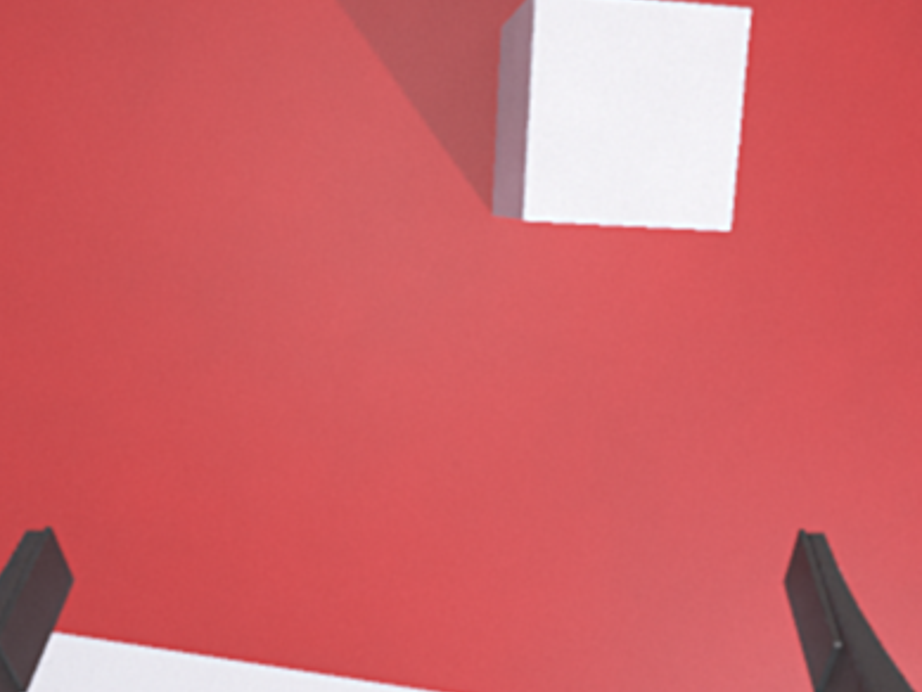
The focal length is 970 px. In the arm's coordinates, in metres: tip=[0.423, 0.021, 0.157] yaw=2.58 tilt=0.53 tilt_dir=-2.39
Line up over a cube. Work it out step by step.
Cube: at (619, 110)
Spot straight below the gripper: (388, 376)
Offset right in the picture ≈ 0.051 m
Offset up in the picture ≈ 0.070 m
Picture right, in the arm's axes = (cos(yaw), sin(yaw)) = (cos(2.58), sin(2.58)) = (-0.846, 0.533)
Picture up, in the arm's axes = (-sin(yaw), cos(yaw)) = (-0.533, -0.846)
Move = offset right × picture right + offset up × picture up = 0.051 × (-0.846, 0.533) + 0.070 × (-0.533, -0.846) = (-0.080, -0.032) m
Target = tip + move = (0.423, 0.021) + (-0.080, -0.032) = (0.343, -0.011) m
Length of the move = √((-0.080)² + (-0.032)²) = 0.086 m
Lined up before the move (within 0.02 m)? 0.086 ≥ 0.02, so no
